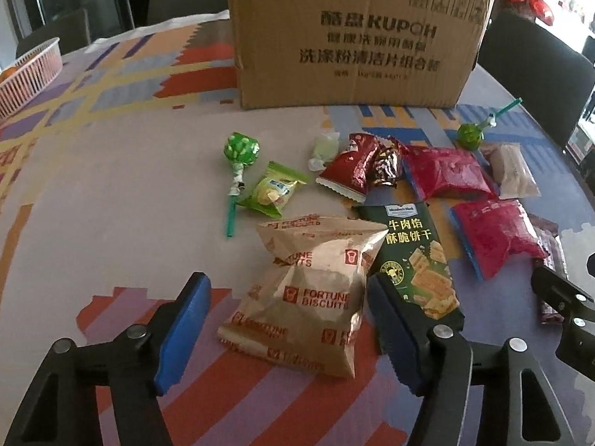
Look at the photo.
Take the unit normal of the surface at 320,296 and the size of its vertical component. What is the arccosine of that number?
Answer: 27°.
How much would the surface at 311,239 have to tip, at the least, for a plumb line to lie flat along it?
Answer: 63°.
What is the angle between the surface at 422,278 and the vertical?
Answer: 86°.
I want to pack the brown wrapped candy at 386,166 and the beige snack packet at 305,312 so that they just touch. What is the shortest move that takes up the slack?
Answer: 4.9cm.
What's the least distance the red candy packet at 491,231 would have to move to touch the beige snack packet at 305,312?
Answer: 6.5cm.
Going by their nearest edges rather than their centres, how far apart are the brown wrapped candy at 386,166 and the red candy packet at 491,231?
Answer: 4.2cm.
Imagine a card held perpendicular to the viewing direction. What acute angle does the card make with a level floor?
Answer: 34°.
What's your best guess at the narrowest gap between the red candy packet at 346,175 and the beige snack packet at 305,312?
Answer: 3.9cm.
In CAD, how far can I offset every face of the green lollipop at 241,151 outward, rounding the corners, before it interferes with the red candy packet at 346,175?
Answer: 4.2cm.
